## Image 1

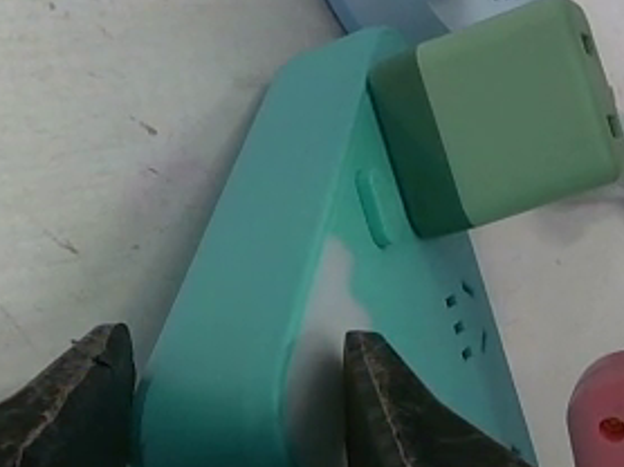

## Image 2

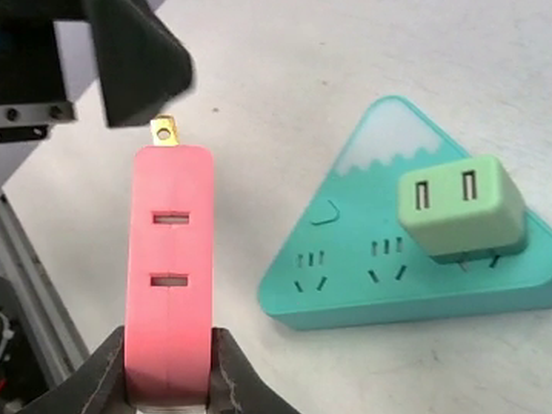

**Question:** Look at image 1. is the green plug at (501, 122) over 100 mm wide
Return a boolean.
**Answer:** false

